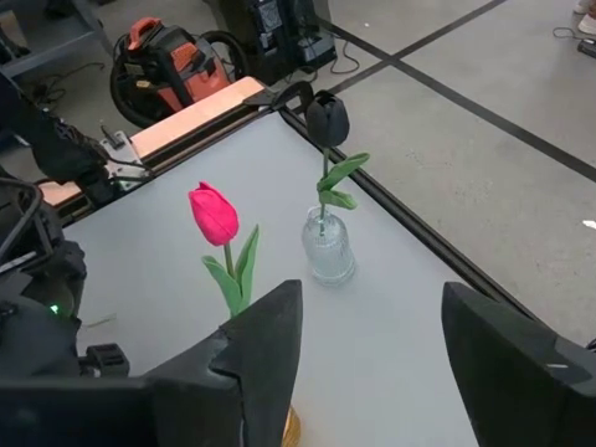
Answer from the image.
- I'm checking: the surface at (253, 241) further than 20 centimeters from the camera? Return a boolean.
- True
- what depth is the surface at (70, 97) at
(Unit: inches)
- 108.5 inches
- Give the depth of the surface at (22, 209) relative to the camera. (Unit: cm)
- 39.8 centimeters
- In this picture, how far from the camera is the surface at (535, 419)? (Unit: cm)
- 6.1 centimeters
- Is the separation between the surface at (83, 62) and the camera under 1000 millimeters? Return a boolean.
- False
